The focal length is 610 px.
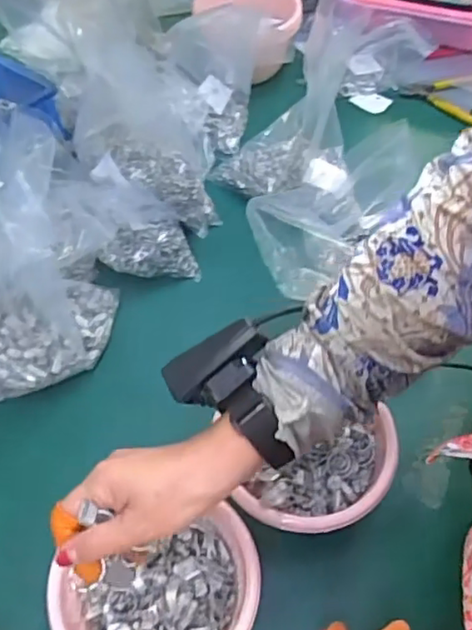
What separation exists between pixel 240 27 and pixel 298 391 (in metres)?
0.589

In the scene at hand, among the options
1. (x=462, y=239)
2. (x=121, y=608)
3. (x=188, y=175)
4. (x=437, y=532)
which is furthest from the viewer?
(x=188, y=175)

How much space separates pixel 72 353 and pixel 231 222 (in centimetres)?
27.9

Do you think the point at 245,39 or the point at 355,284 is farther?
the point at 245,39

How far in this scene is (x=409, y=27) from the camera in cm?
83.4

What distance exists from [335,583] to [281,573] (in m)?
0.048

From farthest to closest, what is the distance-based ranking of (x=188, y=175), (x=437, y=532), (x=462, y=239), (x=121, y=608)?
(x=188, y=175) → (x=437, y=532) → (x=121, y=608) → (x=462, y=239)

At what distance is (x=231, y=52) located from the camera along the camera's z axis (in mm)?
809

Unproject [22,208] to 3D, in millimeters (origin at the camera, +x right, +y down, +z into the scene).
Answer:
(-181, -89, 518)

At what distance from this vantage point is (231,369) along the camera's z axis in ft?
1.269

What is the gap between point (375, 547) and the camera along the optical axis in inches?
21.76

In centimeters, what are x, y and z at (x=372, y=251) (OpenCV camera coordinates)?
(8.3, -3.8, 37.4)

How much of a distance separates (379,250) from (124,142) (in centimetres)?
44.6

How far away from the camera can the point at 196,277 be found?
72.9cm

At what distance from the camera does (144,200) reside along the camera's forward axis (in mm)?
664

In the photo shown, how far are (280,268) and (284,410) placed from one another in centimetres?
20.0

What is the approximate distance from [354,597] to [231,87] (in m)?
0.667

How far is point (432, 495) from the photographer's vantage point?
569 millimetres

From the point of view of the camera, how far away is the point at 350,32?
0.805 m

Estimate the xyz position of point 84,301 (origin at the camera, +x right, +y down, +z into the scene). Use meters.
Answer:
(-0.161, -0.014, 0.649)

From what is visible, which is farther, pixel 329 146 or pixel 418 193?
pixel 329 146

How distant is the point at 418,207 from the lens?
1.187ft

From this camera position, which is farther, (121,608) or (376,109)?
(376,109)
